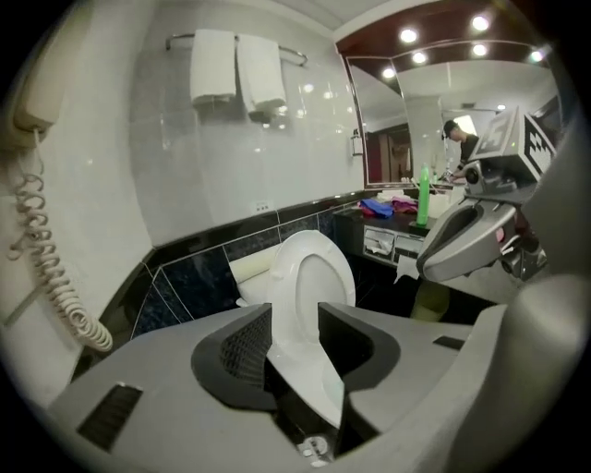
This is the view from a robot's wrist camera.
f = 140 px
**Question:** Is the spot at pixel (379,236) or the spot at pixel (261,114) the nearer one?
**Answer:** Going with the spot at pixel (261,114).

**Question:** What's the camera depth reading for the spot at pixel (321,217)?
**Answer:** Looks like 72.9 cm.

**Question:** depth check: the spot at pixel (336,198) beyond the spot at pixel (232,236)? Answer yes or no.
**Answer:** Yes.

